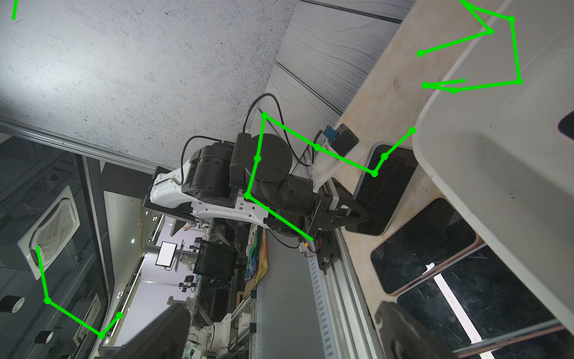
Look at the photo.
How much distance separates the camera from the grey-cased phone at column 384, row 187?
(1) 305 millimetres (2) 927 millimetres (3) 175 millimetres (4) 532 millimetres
1

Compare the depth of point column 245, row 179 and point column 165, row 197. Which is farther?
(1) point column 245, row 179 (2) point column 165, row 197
2

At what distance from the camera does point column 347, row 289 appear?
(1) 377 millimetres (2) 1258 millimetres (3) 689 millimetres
1

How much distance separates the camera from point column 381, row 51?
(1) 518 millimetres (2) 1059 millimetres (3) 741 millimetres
1

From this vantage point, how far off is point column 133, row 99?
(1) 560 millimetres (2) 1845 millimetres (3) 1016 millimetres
1

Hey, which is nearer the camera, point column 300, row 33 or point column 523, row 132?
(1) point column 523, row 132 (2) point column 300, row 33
1

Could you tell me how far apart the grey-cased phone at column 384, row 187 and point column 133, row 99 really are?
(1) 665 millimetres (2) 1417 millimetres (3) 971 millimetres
1

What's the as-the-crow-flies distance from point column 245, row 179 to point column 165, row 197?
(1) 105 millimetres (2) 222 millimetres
2

